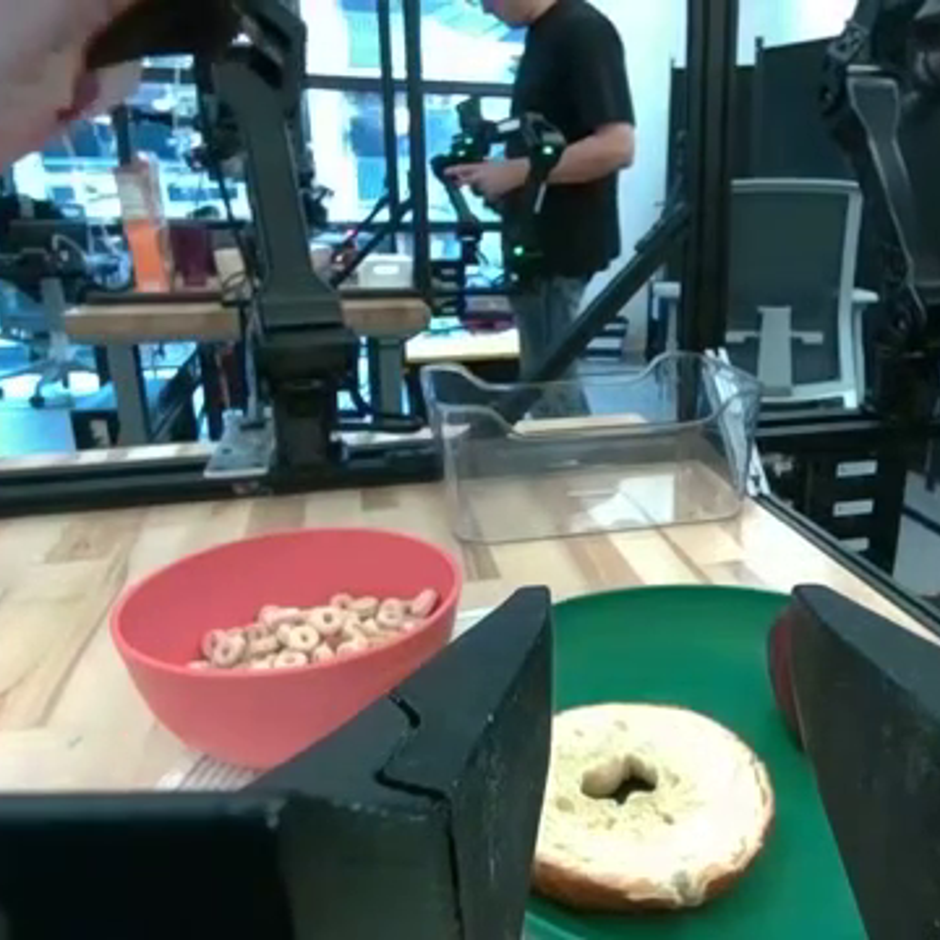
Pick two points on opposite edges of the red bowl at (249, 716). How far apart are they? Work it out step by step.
Real size ≈ 14.8 cm
Edges: (147, 703), (446, 553)
Size in pixels = sqrt((446 - 147)^2 + (703 - 553)^2) = 335 px
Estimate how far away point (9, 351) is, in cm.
347.4
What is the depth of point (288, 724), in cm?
33.3
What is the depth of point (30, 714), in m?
0.420
